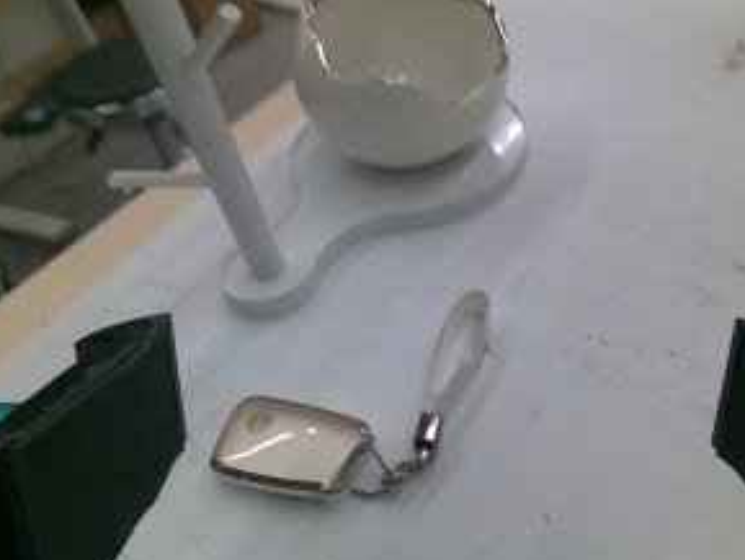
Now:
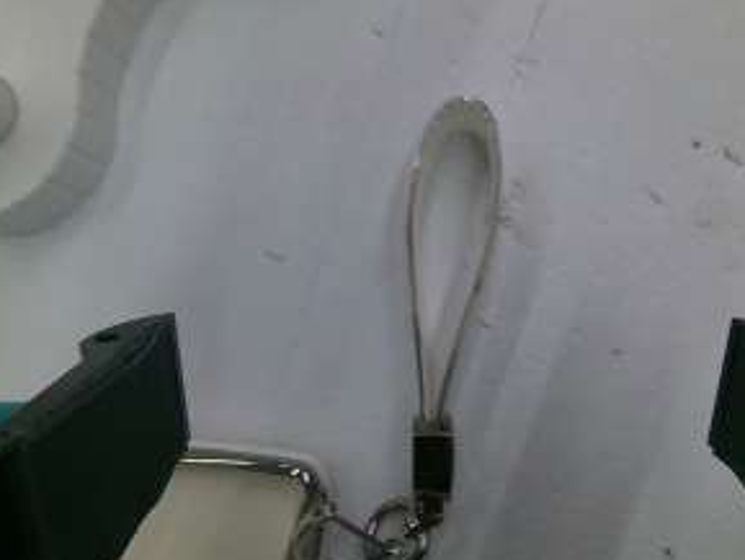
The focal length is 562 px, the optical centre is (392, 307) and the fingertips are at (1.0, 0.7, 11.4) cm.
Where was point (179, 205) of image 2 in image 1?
[337, 320]
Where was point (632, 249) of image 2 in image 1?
[550, 372]
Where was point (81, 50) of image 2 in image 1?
[320, 252]
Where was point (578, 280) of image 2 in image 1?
[521, 381]
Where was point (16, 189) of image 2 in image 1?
[270, 294]
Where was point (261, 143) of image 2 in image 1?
[383, 303]
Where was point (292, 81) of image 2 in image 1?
[404, 283]
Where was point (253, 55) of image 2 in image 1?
[391, 271]
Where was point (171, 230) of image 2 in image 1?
[330, 329]
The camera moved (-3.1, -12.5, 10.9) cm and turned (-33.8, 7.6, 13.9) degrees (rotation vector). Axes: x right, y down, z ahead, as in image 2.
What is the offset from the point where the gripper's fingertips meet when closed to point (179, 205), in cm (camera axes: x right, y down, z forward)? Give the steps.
In image 1: (337, 320)
Lens distortion: small
With the camera's turn undone = (337, 320) rotated by (33.8, -7.6, -13.9) degrees = (201, -24)
Parallax in y = -24 - 205 = -229 px
Pixels from centre = -24 - 307 = -331 px
Depth = (focal length * move down - pixels from centre * move ahead) / parallax = (562 * (-12.5) - (-331) * 10.9) / (-229) = (-7025 - (-3607.9)) / (-229) = -3417.1 / (-229) = 14.9 cm
Right of the camera = (x - centre x) * depth / focal length = (179 - 392) * 14.9 / 562 = -5.6 cm
Down from the camera = (y - centre y) * depth / focal length = (205 - 307) * 14.9 / 562 = -2.7 cm
From the fingertips = (right, down, depth) - fingertips = (-5.6, -2.7, 14.9) - (1.0, 0.7, 11.4) = (-6.6, -3.4, 3.5) cm
Between the fingers? no
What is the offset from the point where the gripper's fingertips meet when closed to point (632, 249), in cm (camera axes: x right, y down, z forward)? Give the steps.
In image 1: (550, 372)
Lens distortion: small
With the camera's turn undone = (550, 372) rotated by (33.8, -7.6, -13.9) degrees = (454, -13)
Parallax in y = -13 - 249 = -262 px
Pixels from centre = -13 - 307 = -320 px
Depth = (focal length * move down - pixels from centre * move ahead) / parallax = (562 * (-12.5) - (-320) * 10.9) / (-262) = (-7025 - (-3488)) / (-262) = -3537 / (-262) = 13.5 cm
Right of the camera = (x - centre x) * depth / focal length = (632 - 392) * 13.5 / 562 = 5.8 cm
Down from the camera = (y - centre y) * depth / focal length = (249 - 307) * 13.5 / 562 = -1.4 cm
From the fingertips = (right, down, depth) - fingertips = (5.8, -1.4, 13.5) - (1.0, 0.7, 11.4) = (4.8, -2.1, 2.1) cm
Between the fingers? no
